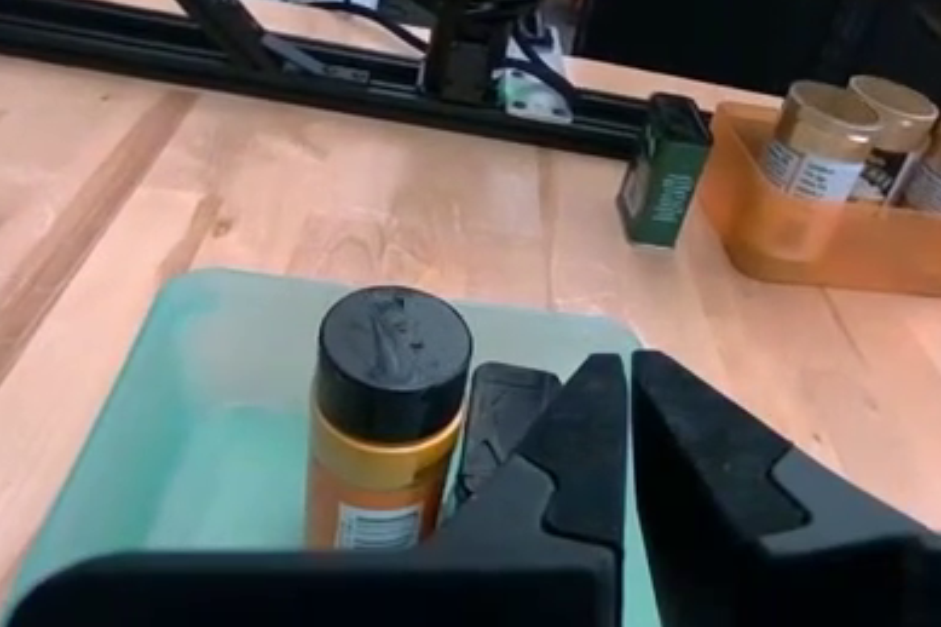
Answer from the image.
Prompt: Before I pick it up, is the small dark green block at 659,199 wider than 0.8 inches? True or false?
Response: True

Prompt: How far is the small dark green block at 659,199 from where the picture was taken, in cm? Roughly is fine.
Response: 48 centimetres

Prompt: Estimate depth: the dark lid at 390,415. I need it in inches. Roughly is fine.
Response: 9 inches

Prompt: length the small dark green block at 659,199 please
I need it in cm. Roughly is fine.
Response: 10 centimetres

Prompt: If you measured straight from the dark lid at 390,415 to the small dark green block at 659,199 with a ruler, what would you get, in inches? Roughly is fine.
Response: 12 inches

